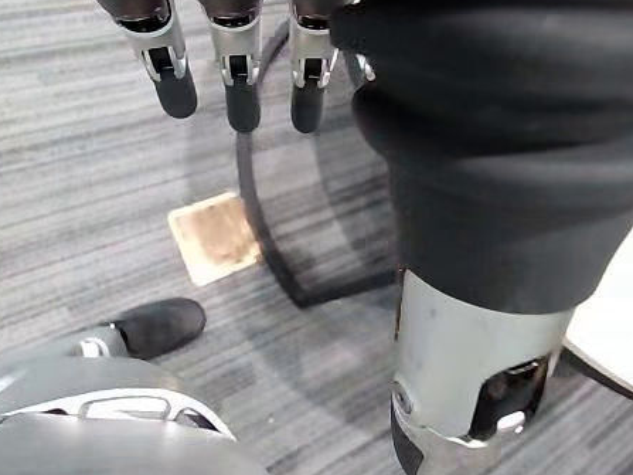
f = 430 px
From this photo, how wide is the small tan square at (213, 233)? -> 9.1 cm
